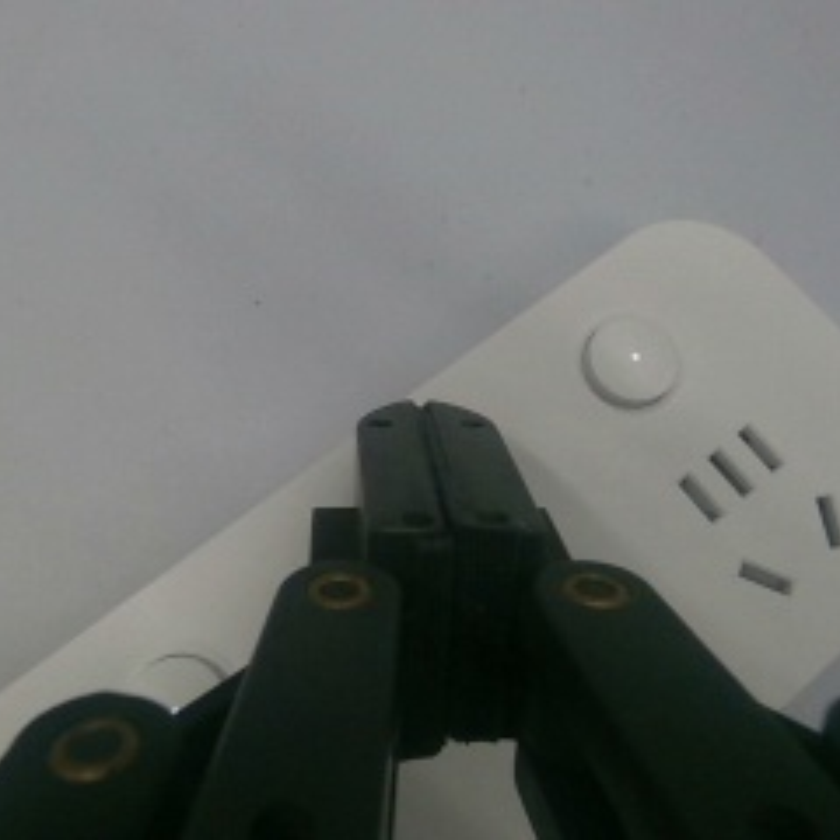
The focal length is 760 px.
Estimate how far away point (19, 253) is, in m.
0.15
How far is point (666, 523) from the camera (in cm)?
10.6
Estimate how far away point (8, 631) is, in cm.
13.3
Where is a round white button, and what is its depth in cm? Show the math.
Pixel: (631, 358)
Endpoints: (582, 364), (680, 364)
Apparent size = 680 - 582 = 98 px
True size ~ 1.5 cm
Distance from the camera = focal length * true size / apparent size = 760 * 1.5 / 98 = 11.6 cm
